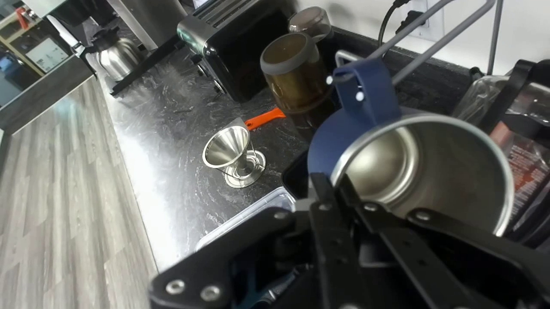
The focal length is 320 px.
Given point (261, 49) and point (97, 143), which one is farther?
point (97, 143)

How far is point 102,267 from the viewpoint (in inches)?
78.88

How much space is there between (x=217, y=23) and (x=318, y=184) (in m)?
0.70

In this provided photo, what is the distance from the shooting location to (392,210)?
0.716ft

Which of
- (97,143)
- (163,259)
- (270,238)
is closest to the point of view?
(270,238)

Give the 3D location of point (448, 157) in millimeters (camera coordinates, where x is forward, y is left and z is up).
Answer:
(188, -103, -1)

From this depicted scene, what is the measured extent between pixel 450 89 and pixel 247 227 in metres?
0.51

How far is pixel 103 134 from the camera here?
10.415 feet

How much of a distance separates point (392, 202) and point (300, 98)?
344mm

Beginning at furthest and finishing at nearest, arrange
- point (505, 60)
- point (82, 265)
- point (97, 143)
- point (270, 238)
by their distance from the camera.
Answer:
point (97, 143), point (82, 265), point (505, 60), point (270, 238)

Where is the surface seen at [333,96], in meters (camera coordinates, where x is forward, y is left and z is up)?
(0.556, -0.103, 0.105)

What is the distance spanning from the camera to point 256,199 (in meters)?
0.61

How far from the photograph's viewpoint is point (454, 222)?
11.7 cm

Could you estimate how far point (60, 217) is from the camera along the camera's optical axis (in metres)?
2.56

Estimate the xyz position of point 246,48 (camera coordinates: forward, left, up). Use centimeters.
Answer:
(75.9, 6.8, 26.0)

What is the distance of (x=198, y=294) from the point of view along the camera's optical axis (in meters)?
0.08

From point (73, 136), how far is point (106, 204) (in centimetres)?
153.2

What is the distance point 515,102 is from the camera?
27.0 centimetres

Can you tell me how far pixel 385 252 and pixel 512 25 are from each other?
1.326 feet

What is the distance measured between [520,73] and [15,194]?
160.94 inches

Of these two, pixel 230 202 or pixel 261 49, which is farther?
pixel 261 49

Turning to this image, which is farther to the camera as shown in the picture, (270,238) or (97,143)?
(97,143)

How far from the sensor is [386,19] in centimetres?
43.3
